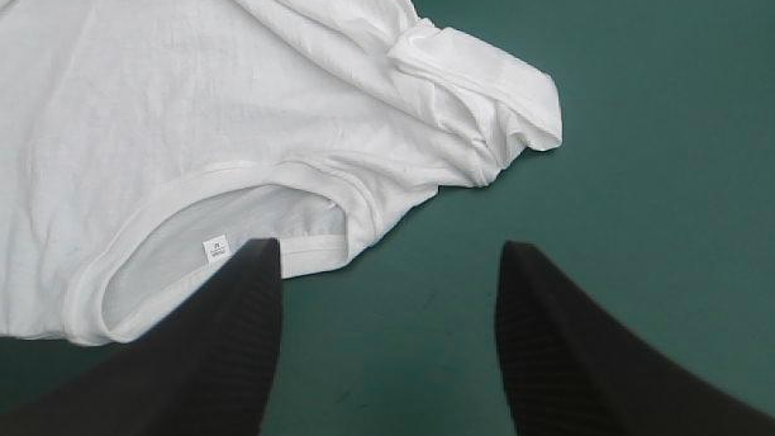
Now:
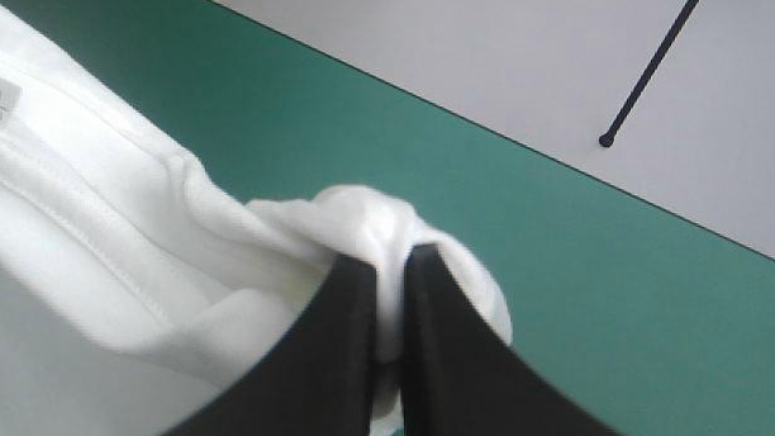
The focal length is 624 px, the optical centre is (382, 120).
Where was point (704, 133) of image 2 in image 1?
out of view
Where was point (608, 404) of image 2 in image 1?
[738, 74]
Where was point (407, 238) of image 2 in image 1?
moved
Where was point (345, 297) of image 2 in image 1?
on the gripper
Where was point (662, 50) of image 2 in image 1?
out of view
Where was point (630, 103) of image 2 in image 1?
out of view
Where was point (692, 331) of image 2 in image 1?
out of view
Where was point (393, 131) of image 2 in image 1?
out of view
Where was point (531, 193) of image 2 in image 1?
out of view
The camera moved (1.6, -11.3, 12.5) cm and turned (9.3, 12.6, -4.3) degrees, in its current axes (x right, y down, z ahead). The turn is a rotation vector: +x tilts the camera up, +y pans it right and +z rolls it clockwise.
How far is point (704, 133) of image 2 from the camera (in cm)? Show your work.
In image 1: out of view, so can't triangulate
Estimated depth ≈ 148.4 cm
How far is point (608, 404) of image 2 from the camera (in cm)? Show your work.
In image 1: (738, 74)
Lens distortion: small
Corrected for the turn = (738, 74) rotated by (-9.3, -12.6, 4.3) degrees = (574, 195)
Disparity in y = 195 - 404 = -209 px
Pixels from centre = 195 - 120 = 75 px
Depth = (focal length * move down - pixels from centre * move ahead) / disparity = (624 * (-11.3) - 75 * 12.5) / (-209) = (-7051.2 - 937.5) / (-209) = -7988.7 / (-209) = 38.2 cm
